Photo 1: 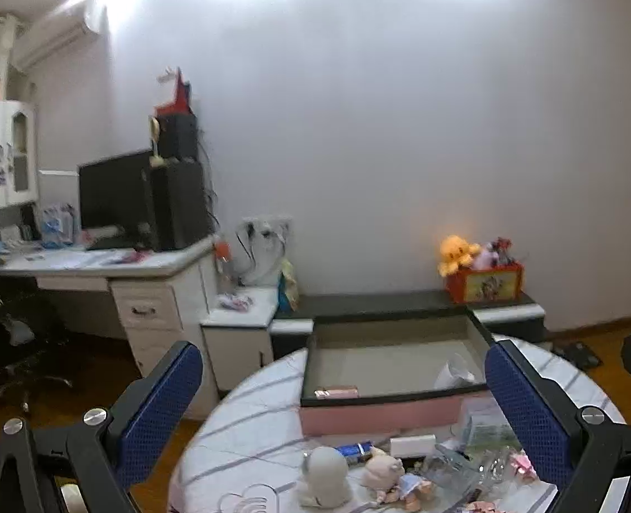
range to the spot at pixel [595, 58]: 3.7 ft
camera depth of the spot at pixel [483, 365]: 1.5 ft
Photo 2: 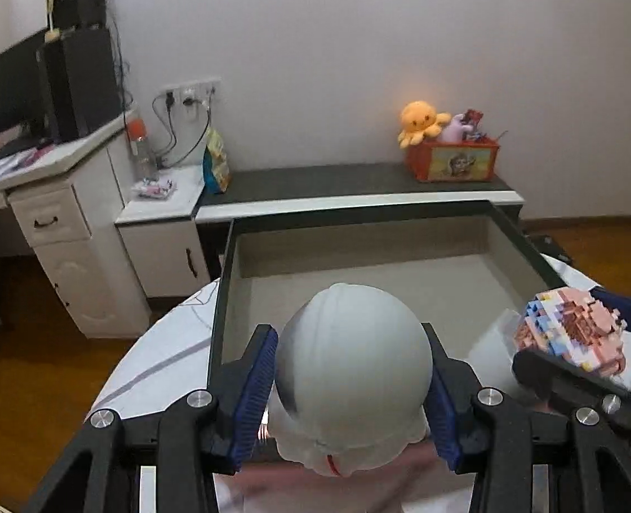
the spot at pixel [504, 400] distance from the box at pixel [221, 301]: 0.7 ft
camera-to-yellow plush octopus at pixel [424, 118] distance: 3.5 ft
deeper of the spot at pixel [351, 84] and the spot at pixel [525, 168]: the spot at pixel [525, 168]
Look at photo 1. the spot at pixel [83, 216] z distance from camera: 4.9 ft
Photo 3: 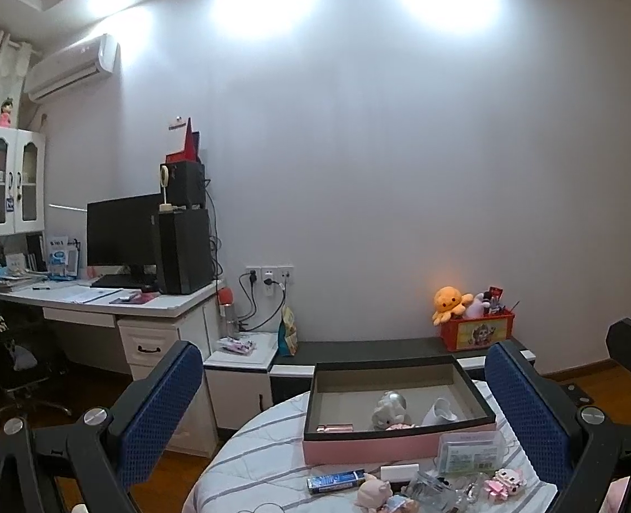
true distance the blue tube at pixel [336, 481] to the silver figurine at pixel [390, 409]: 0.5 ft
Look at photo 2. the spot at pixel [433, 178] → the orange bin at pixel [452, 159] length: 0.3 ft
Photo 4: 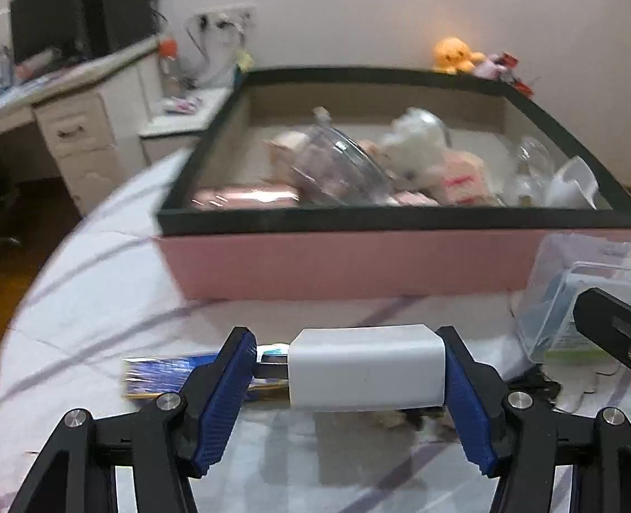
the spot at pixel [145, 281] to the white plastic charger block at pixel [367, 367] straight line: 0.5 ft
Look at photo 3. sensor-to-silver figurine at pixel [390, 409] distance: 1.6 ft
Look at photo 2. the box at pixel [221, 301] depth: 0.8 ft
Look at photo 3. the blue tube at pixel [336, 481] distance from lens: 1.2 ft
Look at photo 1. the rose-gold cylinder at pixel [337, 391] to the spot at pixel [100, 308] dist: 6.7 ft
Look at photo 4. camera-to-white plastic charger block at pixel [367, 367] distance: 0.3 ft
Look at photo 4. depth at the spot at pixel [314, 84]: 1.0 ft
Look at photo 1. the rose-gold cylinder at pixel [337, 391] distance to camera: 1.3 ft
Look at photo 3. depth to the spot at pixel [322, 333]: 5.4 ft
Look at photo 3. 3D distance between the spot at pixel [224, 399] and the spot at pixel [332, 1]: 6.6 ft
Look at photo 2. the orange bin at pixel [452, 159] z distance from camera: 3.7 ft
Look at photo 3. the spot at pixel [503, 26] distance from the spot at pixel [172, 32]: 6.2 ft
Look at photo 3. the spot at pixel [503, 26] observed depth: 4.5 ft
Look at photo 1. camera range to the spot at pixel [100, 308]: 6.1 ft
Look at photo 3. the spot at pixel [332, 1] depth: 4.8 ft
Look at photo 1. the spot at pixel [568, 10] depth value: 3.6 ft
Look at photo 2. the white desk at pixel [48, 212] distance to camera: 2.5 ft
